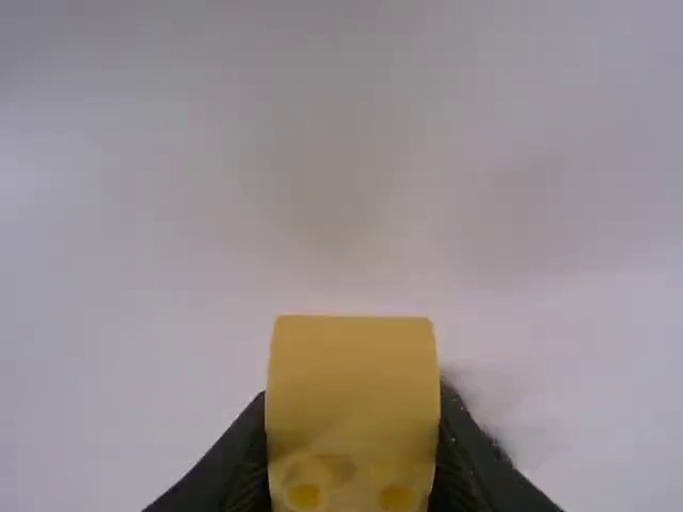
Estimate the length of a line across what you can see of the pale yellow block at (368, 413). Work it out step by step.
True size ≈ 3.2 cm
Edges: (266, 413), (439, 413)
Apparent size = 439 − 266 = 173 px
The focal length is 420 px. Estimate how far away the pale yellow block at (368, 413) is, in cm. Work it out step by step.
Depth = focal length × true size ÷ apparent size = 420 × 3.2 ÷ 173 = 7.8 cm
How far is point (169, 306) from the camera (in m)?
0.152
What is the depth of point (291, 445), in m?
0.077
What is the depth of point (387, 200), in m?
0.134
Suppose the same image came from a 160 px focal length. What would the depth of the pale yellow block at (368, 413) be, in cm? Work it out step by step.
Depth = focal length × true size ÷ apparent size = 160 × 3.2 ÷ 173 = 3.0 cm
